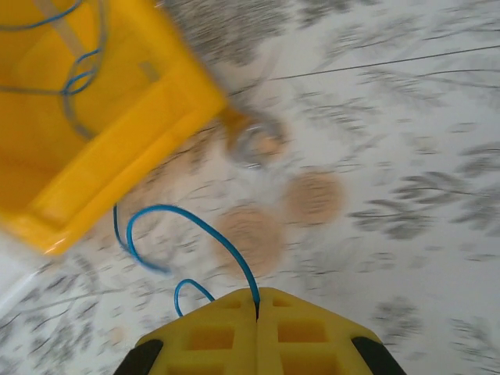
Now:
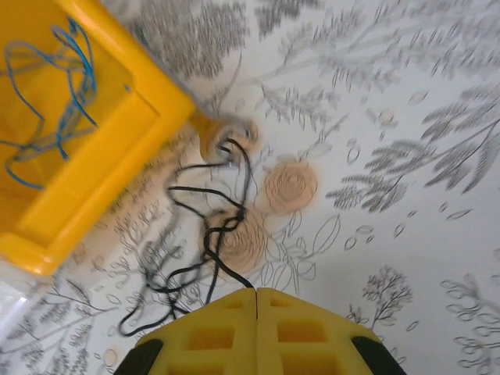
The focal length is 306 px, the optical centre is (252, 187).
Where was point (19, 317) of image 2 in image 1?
[28, 290]
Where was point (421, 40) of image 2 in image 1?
[477, 64]
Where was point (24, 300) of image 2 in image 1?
[34, 275]
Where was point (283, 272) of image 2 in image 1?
[295, 283]
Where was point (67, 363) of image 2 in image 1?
[71, 334]
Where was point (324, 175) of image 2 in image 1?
[350, 193]
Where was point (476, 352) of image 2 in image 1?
out of view
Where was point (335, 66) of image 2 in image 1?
[379, 77]
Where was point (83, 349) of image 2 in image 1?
[89, 324]
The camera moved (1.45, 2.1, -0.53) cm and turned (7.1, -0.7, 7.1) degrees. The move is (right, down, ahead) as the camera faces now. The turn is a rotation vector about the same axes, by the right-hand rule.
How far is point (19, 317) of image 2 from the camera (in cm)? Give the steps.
Match in image 1: (28, 290)
Lens distortion: small
With the camera's turn undone = (28, 290) rotated by (-7.1, 0.7, -7.1) degrees = (39, 362)
Parallax in y = 362 - 317 = 45 px
Pixels from centre = 362 - 187 = 175 px
Depth = (focal length × move down - pixels from centre × move ahead) / parallax = (306 × 2.1 - 175 × (-0.53)) / 45 = (642.6 - (-92.75)) / 45 = 735.35 / 45 = 16.3 cm
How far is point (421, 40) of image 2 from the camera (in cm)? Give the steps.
Match in image 1: (477, 64)
Lens distortion: small
With the camera's turn undone = (477, 64) rotated by (-7.1, 0.7, -7.1) degrees = (458, 80)
Parallax in y = 80 - 40 = 40 px
Pixels from centre = 80 - 187 = -107 px
Depth = (focal length × move down - pixels from centre × move ahead) / parallax = (306 × 2.1 - (-107) × (-0.53)) / 40 = (642.6 - 56.71) / 40 = 585.89 / 40 = 14.6 cm
